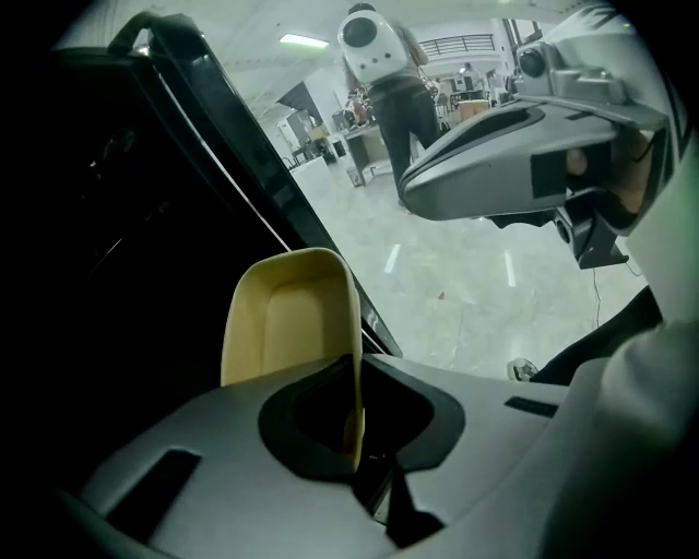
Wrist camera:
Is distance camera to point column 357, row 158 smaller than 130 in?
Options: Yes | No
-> Yes
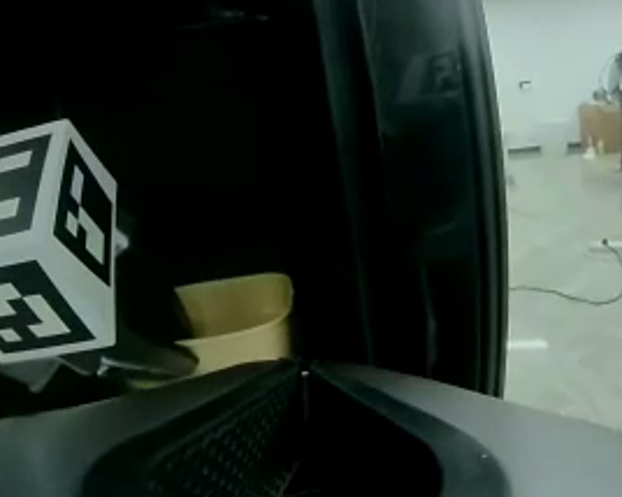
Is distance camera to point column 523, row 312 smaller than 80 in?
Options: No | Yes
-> Yes
